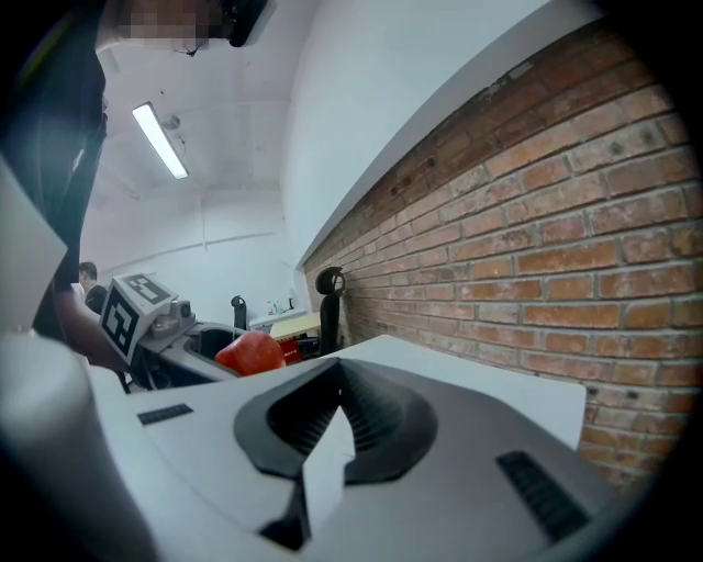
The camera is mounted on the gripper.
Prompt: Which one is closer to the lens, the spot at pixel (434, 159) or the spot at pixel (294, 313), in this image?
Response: the spot at pixel (434, 159)

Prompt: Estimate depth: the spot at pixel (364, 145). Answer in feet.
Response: 1.5 feet

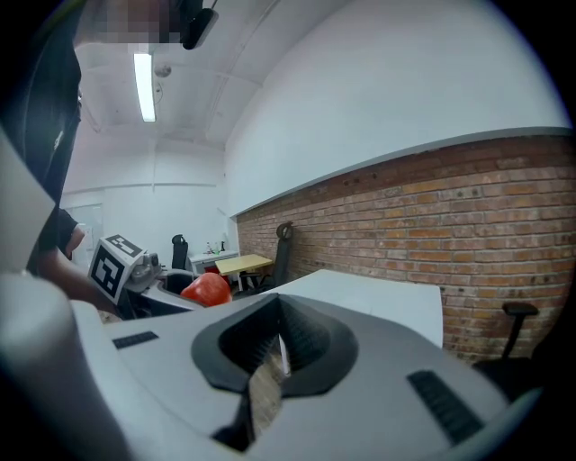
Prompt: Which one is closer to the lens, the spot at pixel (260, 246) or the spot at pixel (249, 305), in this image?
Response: the spot at pixel (249, 305)

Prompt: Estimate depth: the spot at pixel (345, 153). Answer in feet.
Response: 2.2 feet

